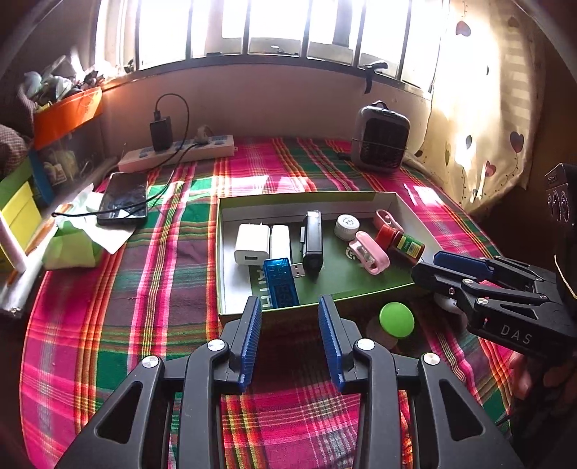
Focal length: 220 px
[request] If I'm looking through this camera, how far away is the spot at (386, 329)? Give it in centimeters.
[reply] Somewhere near 15.0 cm.
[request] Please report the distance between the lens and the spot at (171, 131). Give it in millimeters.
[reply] Approximately 382 mm.
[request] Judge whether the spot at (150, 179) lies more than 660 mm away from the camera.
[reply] No
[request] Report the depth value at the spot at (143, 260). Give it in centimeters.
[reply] 21.2 cm or so.
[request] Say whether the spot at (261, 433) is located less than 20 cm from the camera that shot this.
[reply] Yes
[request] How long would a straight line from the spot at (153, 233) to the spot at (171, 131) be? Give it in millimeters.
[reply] Roughly 280 mm.
